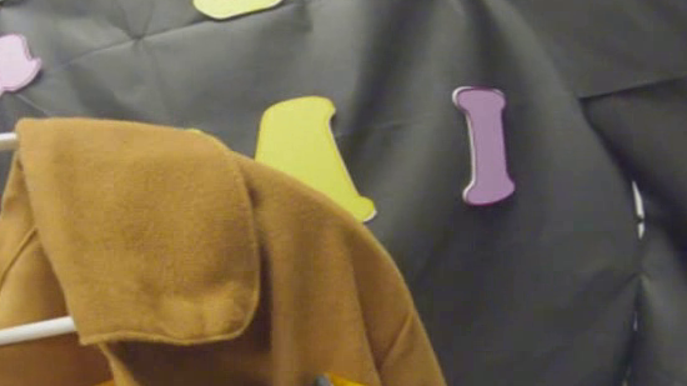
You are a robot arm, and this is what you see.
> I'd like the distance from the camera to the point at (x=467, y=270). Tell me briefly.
I'd say 74.1 cm.
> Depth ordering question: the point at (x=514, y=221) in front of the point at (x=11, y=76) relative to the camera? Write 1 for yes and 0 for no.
0
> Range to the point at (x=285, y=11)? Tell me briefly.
About 63.3 cm.
